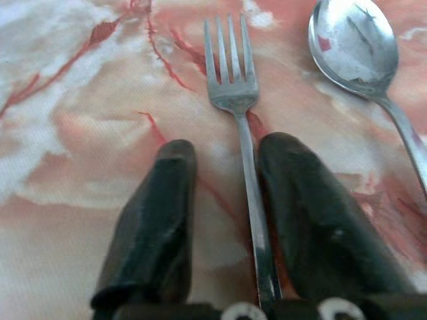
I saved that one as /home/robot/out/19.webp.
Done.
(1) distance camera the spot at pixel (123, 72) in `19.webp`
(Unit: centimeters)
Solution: 14.0 centimeters
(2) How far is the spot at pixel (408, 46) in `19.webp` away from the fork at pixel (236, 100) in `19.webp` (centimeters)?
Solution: 9.0 centimeters
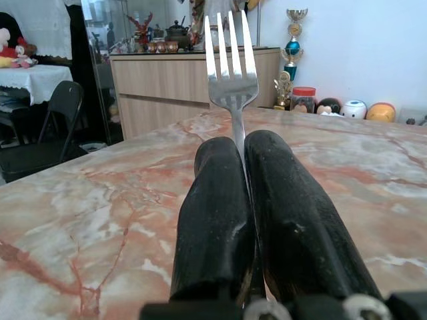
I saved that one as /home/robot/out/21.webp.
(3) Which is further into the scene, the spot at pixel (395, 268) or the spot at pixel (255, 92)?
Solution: The spot at pixel (395, 268)
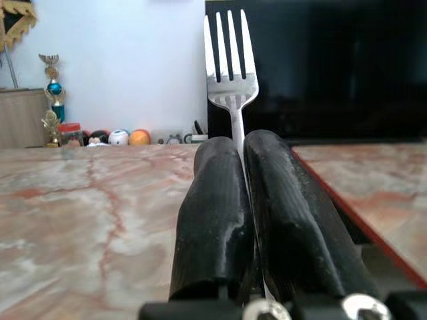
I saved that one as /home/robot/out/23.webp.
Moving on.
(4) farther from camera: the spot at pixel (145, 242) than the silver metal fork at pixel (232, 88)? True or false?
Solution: True
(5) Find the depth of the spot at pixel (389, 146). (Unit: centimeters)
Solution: 80.0 centimeters
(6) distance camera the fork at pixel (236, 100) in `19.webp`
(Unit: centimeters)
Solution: 11.9 centimeters
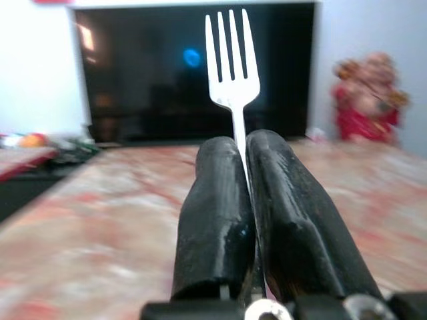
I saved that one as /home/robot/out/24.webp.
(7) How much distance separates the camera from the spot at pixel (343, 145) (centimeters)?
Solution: 98.5 centimeters
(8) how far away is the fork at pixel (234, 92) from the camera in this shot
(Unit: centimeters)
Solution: 11.6 centimeters
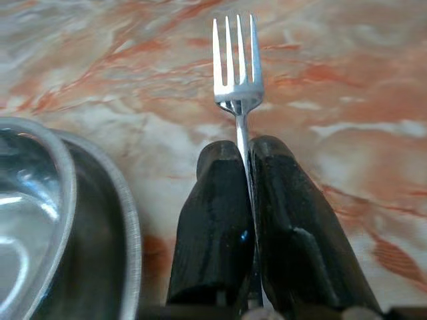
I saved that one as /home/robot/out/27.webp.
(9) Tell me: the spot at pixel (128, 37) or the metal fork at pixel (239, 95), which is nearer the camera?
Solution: The metal fork at pixel (239, 95)
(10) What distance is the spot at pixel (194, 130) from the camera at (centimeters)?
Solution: 19.6 centimeters
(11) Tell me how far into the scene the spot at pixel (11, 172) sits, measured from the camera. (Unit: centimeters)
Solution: 15.0 centimeters
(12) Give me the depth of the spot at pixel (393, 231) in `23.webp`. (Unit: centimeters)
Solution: 36.3 centimeters
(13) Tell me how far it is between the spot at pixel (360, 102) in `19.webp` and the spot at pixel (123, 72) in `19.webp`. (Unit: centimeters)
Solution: 11.5 centimeters
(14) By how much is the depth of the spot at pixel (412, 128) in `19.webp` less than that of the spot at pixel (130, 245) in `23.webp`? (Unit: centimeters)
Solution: 24.2 centimeters
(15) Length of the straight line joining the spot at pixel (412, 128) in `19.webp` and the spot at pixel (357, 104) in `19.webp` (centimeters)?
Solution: 2.2 centimeters
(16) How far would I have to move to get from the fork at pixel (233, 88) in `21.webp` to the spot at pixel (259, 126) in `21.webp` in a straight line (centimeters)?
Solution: 55.9 centimeters
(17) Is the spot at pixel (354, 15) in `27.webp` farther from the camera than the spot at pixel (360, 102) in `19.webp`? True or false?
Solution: True
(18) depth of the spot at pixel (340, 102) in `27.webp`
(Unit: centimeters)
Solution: 19.6 centimeters
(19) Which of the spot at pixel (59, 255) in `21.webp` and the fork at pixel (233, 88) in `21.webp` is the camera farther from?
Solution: The spot at pixel (59, 255) in `21.webp`
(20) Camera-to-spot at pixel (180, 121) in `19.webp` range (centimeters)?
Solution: 11.8 centimeters
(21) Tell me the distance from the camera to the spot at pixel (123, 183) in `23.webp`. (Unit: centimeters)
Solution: 54.3 centimeters
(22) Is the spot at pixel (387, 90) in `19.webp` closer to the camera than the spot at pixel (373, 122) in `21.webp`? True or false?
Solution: True
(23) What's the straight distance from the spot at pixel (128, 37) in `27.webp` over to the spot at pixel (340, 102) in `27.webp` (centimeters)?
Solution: 23.7 centimeters
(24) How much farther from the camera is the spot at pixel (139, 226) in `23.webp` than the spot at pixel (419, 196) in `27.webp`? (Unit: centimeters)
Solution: 24.5 centimeters
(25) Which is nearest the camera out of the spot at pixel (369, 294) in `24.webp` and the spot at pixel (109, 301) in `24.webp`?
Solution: The spot at pixel (369, 294) in `24.webp`
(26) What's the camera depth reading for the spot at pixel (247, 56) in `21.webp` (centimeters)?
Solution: 13.0 centimeters
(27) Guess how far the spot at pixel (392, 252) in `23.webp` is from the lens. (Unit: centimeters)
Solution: 32.8 centimeters
